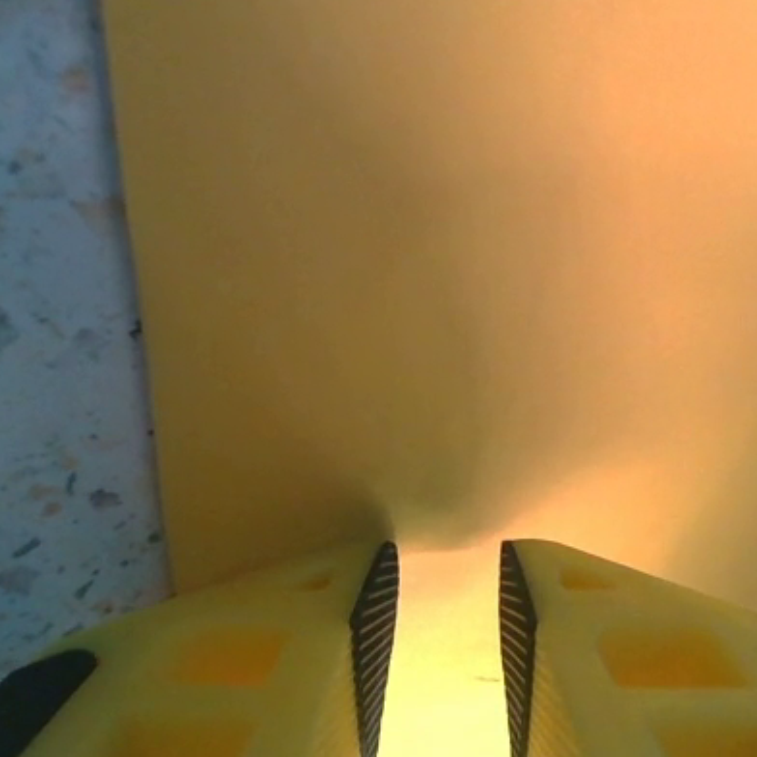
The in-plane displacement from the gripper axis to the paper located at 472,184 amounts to 0.1 inches right and 1.9 inches up.
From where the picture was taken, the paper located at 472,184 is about 3.0 inches away.
